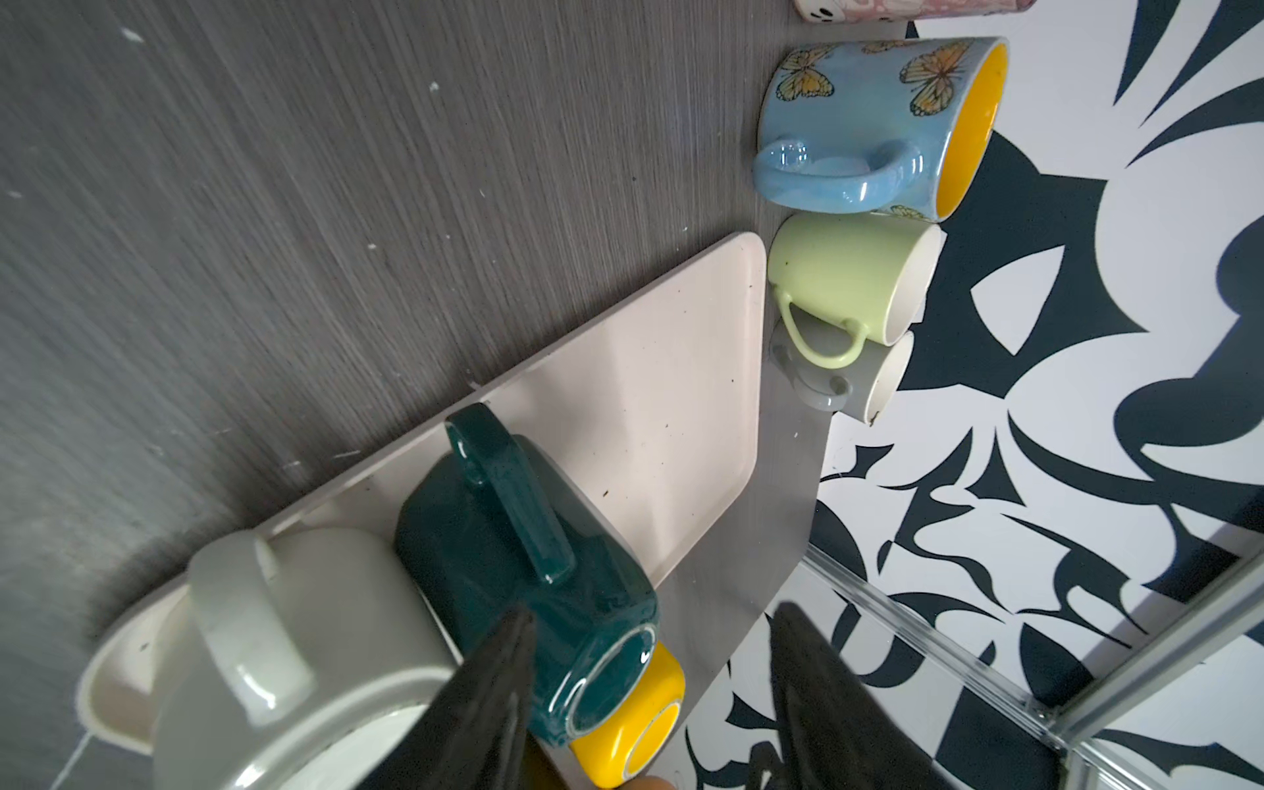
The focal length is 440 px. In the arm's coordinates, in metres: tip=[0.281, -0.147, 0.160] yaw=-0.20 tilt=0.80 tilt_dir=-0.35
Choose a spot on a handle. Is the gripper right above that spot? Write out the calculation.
Handle: pixel (494, 459)
Where the gripper would land: (382, 363)
Gap right in the image: about 0.015 m
Gap up in the image: about -0.023 m
Image right, in the arm's axes = (cos(yaw), sin(yaw)) = (cos(-0.20), sin(-0.20)) = (0.980, -0.199)
Image up, in the arm's axes = (-sin(yaw), cos(yaw)) = (0.199, 0.980)
Move = gap right * image right + gap up * image up = 0.015 * (0.980, -0.199) + (-0.023) * (0.199, 0.980) = (0.010, -0.026) m
New position = tip + move = (0.281, -0.147) + (0.010, -0.026) = (0.291, -0.173) m
Distance to move = sqrt(0.010^2 + (-0.026)^2) = 0.028 m
Lined up (within 0.02 m)? 0.028 >= 0.02, so no
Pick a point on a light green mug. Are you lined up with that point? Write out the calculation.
Light green mug: pixel (849, 264)
Where the gripper would land: (382, 363)
Gap right in the image: about 0.277 m
Gap up in the image: about -0.011 m (as if seen from straight overhead; perspective puts the point's pixel above the landing spot)
Image right, in the arm's axes = (cos(yaw), sin(yaw)) = (cos(-0.20), sin(-0.20)) = (0.980, -0.199)
Image up, in the arm's axes = (-sin(yaw), cos(yaw)) = (0.199, 0.980)
Move = gap right * image right + gap up * image up = 0.277 * (0.980, -0.199) + (-0.011) * (0.199, 0.980) = (0.269, -0.066) m
New position = tip + move = (0.281, -0.147) + (0.269, -0.066) = (0.550, -0.213) m
Distance to move = sqrt(0.269^2 + (-0.066)^2) = 0.277 m
Lined up (within 0.02 m)? 0.277 >= 0.02, so no
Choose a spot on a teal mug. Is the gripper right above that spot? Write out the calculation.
Teal mug: pixel (502, 538)
Where the gripper would land: (382, 363)
Gap right in the image: about 0.007 m
Gap up in the image: about -0.054 m
Image right, in the arm's axes = (cos(yaw), sin(yaw)) = (cos(-0.20), sin(-0.20)) = (0.980, -0.199)
Image up, in the arm's axes = (-sin(yaw), cos(yaw)) = (0.199, 0.980)
Move = gap right * image right + gap up * image up = 0.007 * (0.980, -0.199) + (-0.054) * (0.199, 0.980) = (-0.004, -0.054) m
New position = tip + move = (0.281, -0.147) + (-0.004, -0.054) = (0.277, -0.201) m
Distance to move = sqrt((-0.004)^2 + (-0.054)^2) = 0.054 m
Lined up (within 0.02 m)? 0.054 >= 0.02, so no
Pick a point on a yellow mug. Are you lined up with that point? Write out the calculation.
Yellow mug: pixel (616, 750)
Where the gripper would land: (382, 363)
Gap right in the image: about 0.028 m
Gap up in the image: about -0.218 m
Image right, in the arm's axes = (cos(yaw), sin(yaw)) = (cos(-0.20), sin(-0.20)) = (0.980, -0.199)
Image up, in the arm's axes = (-sin(yaw), cos(yaw)) = (0.199, 0.980)
Move = gap right * image right + gap up * image up = 0.028 * (0.980, -0.199) + (-0.218) * (0.199, 0.980) = (-0.016, -0.219) m
New position = tip + move = (0.281, -0.147) + (-0.016, -0.219) = (0.265, -0.366) m
Distance to move = sqrt((-0.016)^2 + (-0.219)^2) = 0.220 m
Lined up (within 0.02 m)? 0.220 >= 0.02, so no
